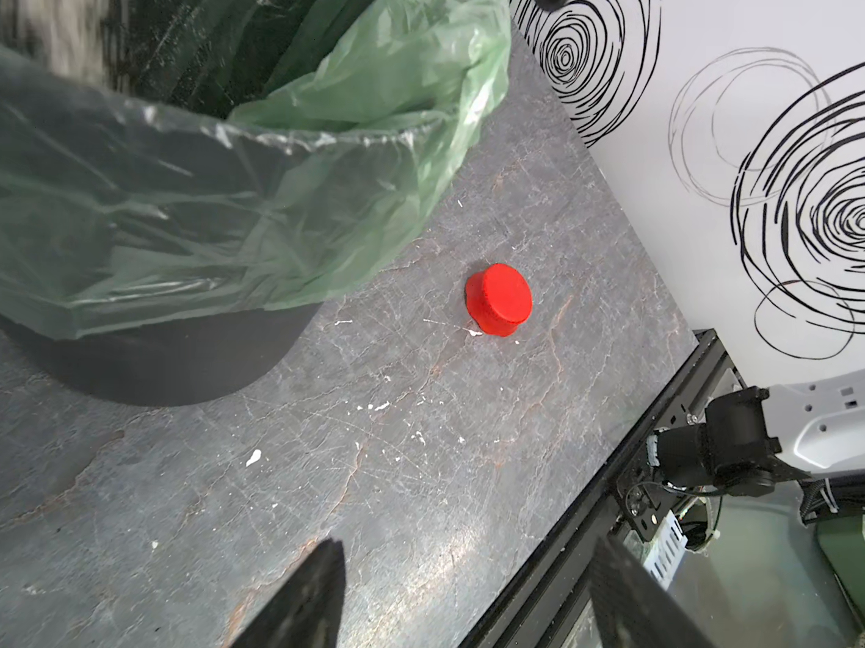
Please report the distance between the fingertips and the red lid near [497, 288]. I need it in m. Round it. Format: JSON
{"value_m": 0.34}
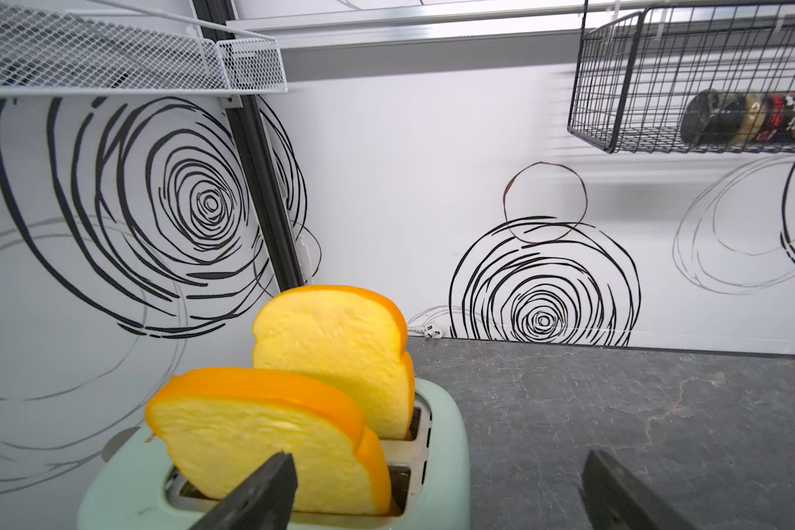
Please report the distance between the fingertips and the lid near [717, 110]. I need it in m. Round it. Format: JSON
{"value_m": 0.32}
